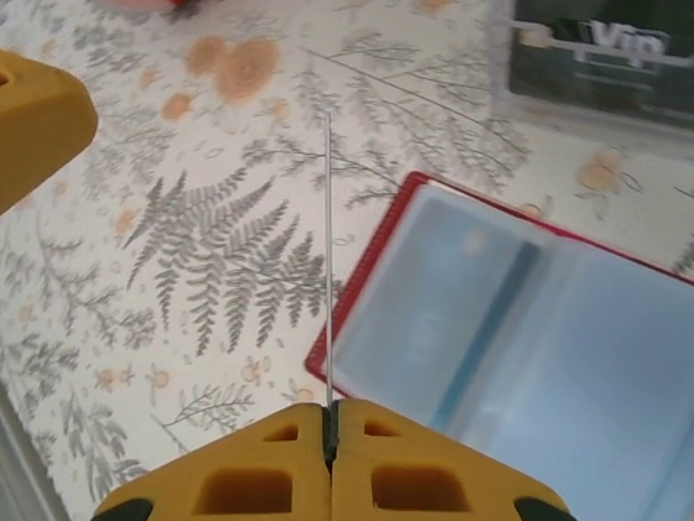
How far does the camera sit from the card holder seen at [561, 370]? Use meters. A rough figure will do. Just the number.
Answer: 0.22
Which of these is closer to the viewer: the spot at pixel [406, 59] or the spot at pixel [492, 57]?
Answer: spot at pixel [492, 57]
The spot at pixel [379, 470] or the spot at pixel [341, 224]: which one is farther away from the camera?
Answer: spot at pixel [341, 224]
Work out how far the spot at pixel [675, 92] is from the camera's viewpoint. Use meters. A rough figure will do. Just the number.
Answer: 0.21
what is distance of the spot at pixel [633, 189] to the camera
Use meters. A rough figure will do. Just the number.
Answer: 0.23
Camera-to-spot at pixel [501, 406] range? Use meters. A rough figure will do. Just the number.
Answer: 0.22
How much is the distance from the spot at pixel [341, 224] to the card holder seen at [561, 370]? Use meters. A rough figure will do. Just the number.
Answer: 0.12
